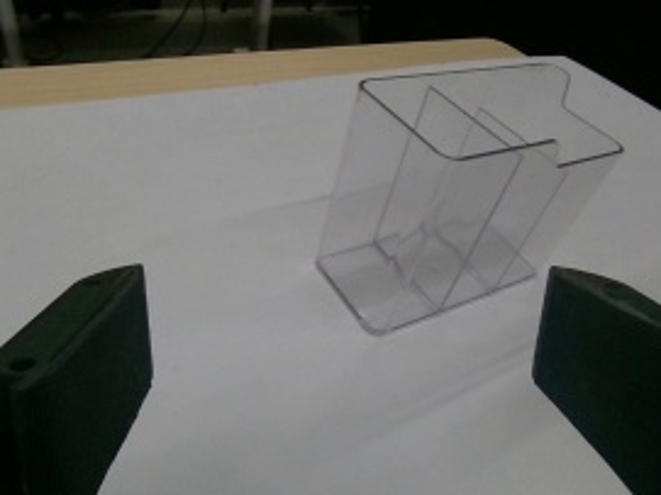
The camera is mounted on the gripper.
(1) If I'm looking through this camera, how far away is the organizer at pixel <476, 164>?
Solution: 19.5 cm
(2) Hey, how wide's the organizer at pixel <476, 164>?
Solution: 14.2 cm
